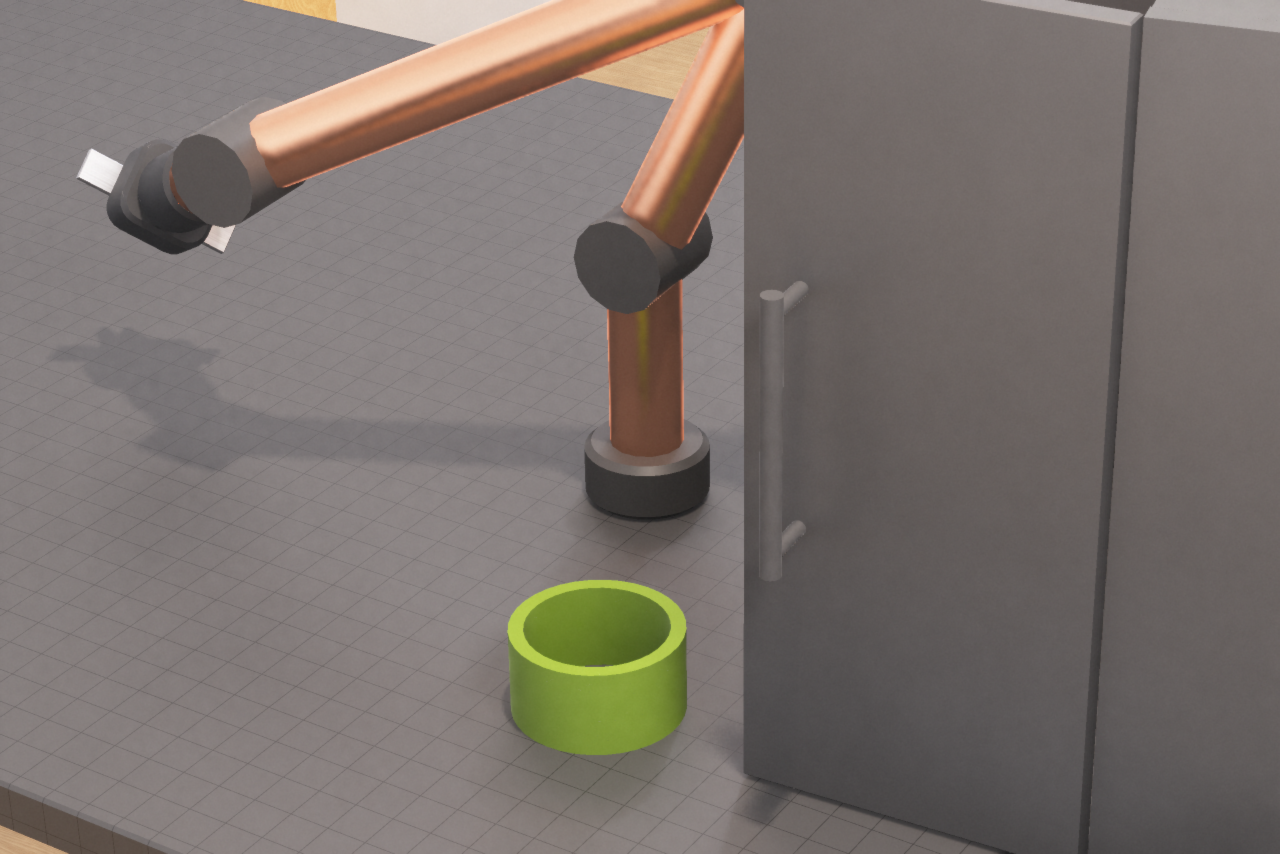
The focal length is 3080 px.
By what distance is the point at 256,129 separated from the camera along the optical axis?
5.567 feet

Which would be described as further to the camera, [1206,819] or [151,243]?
[151,243]

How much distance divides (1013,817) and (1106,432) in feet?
0.721

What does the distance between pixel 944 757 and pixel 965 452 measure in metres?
0.169

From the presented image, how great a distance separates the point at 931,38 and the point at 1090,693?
321 millimetres

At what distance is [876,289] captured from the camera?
1378mm

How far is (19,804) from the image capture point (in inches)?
61.01

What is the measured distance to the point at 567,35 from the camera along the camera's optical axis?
63.76 inches

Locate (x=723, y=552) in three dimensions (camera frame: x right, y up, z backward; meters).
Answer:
(0.047, -0.071, -1.737)

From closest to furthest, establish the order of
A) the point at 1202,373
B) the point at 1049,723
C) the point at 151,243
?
the point at 1202,373 → the point at 1049,723 → the point at 151,243

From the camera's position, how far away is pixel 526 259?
6.812 feet

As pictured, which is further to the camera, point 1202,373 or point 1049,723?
point 1049,723

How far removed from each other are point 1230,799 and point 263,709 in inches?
19.79

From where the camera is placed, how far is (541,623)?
1608 millimetres

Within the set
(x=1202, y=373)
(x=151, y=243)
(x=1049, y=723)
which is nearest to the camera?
(x=1202, y=373)

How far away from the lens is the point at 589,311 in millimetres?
2006

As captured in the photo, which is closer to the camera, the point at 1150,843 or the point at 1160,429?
the point at 1160,429

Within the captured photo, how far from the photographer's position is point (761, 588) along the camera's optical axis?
1.485 metres

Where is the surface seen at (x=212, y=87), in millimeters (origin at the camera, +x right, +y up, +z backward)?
(-326, 259, -2352)

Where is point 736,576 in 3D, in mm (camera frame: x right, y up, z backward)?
(54, -83, -1714)

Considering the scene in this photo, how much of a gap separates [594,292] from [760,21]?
39.1 cm

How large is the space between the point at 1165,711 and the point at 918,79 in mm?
320

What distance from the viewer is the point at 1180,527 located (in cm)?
137.0
